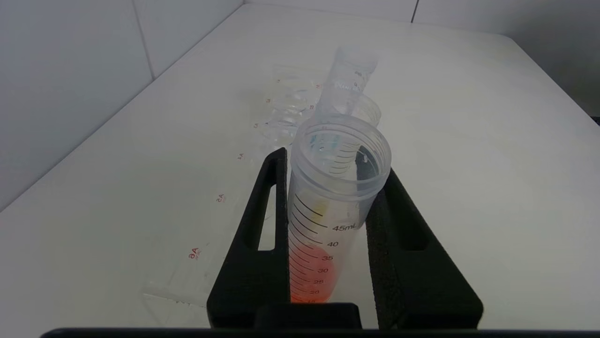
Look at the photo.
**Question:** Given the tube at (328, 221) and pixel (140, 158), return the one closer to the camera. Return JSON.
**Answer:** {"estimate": "tube at (328, 221)"}

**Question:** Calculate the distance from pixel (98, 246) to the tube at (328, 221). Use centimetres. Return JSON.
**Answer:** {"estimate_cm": 21.0}

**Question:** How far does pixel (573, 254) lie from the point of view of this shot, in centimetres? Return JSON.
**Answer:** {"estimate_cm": 24.9}

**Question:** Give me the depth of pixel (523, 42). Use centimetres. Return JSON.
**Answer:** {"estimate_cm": 64.7}

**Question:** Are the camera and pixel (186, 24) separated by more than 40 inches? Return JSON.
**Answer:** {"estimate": false}

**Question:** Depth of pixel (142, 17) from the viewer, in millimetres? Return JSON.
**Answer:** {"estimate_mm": 373}

